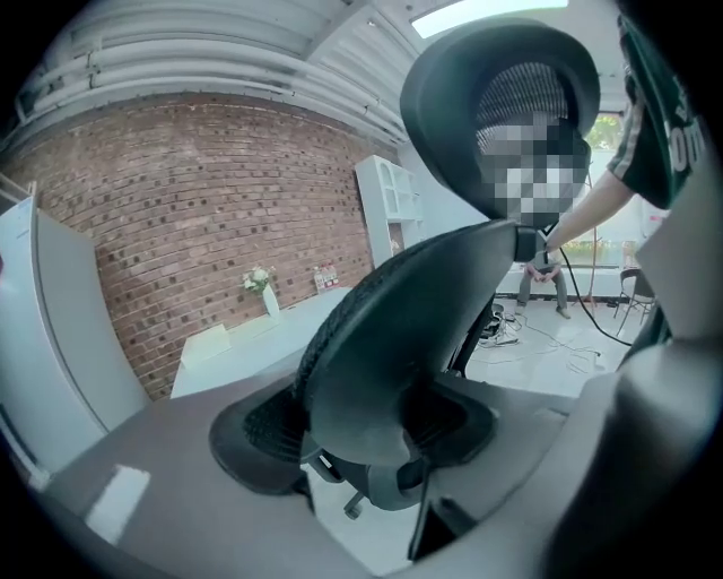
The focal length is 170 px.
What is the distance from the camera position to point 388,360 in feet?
0.200

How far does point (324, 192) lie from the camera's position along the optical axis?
4.651ft

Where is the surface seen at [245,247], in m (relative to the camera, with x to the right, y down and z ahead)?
(-0.730, -0.264, 0.992)

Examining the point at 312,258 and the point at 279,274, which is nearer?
the point at 279,274

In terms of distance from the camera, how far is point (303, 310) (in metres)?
1.088

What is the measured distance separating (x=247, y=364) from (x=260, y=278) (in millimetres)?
553

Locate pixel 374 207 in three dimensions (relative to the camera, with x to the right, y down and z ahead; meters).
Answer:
(0.175, -0.801, 1.617)

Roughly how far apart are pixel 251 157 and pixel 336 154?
0.882 metres

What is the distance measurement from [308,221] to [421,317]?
1.444 m

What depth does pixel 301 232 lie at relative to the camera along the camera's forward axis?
1.279 metres

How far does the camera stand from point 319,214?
1.390 meters

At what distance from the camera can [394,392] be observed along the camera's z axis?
6.6 centimetres

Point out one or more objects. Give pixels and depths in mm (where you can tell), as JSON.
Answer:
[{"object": "headrest", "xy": [497, 102]}, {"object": "backrest", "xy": [407, 328], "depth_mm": 61}]

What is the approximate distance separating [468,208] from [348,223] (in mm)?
1788

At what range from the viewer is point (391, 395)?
0.066 meters

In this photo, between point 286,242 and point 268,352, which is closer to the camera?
point 268,352

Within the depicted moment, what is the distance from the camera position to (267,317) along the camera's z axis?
1.053 metres

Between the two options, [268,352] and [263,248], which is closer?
[268,352]
